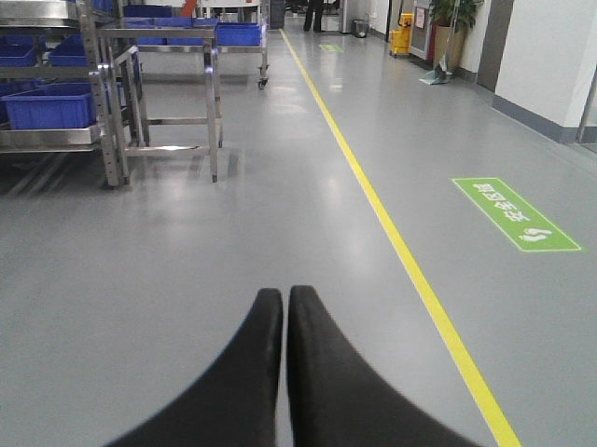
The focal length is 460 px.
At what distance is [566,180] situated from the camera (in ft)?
8.550

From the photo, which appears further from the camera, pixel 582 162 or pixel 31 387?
pixel 582 162

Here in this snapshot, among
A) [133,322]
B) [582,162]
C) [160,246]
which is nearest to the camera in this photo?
[133,322]

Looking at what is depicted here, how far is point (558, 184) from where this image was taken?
253.5cm

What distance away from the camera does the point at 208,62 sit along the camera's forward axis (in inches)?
88.02

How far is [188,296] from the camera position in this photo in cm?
160.8

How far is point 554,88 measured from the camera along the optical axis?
320.4 centimetres

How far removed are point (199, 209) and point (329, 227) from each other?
0.635 metres

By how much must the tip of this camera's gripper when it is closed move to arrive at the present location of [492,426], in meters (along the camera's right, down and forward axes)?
(0.511, 0.532, 1.039)

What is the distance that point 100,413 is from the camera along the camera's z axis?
1173 millimetres

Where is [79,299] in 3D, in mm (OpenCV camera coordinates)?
(-711, 333, 1587)

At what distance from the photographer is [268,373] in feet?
0.254

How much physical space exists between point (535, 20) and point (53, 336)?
3607mm

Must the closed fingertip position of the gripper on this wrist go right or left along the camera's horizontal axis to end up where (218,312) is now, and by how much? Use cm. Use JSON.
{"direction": "left", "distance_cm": 23.1}

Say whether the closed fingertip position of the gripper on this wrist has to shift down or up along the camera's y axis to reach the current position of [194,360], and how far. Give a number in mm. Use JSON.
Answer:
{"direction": "down", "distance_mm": 430}

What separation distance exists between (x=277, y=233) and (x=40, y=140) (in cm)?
117.8

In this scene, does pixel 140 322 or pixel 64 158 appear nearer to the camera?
pixel 140 322

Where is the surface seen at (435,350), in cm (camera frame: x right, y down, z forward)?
(44.3, 44.8, 139.8)

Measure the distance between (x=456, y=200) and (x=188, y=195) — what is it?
1.358 m

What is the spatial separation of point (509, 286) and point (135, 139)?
88.95 inches

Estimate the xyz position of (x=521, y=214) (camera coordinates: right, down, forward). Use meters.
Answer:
(1.113, 0.059, 2.211)

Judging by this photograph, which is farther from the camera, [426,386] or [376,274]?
[376,274]

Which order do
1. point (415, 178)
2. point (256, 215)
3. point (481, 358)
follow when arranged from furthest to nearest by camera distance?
point (415, 178), point (256, 215), point (481, 358)

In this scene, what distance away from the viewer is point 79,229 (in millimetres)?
2022

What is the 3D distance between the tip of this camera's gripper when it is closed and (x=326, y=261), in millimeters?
1724

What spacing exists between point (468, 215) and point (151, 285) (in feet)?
4.805

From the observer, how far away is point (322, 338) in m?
0.090
